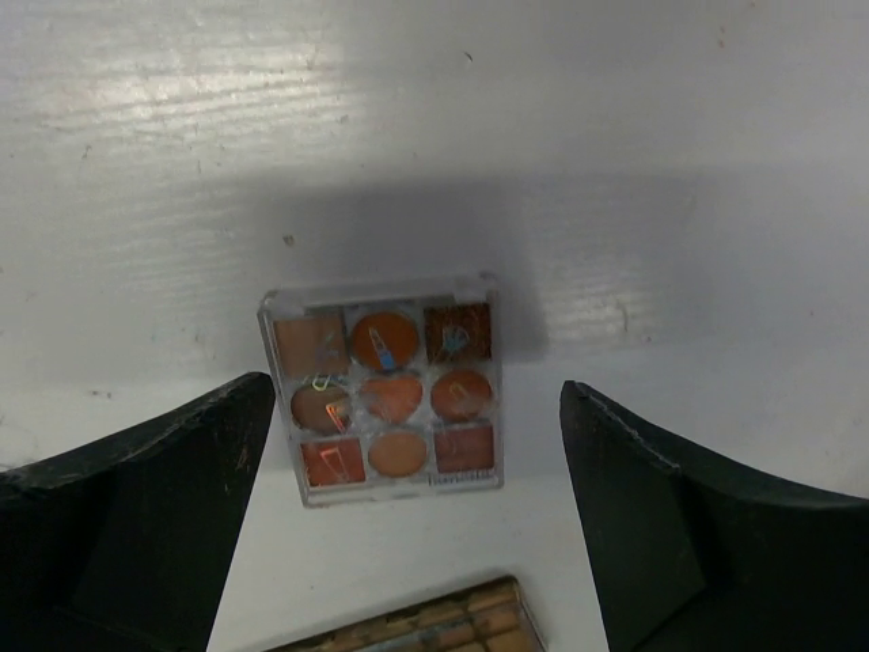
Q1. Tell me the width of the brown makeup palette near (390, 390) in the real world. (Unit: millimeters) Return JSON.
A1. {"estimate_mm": 66}

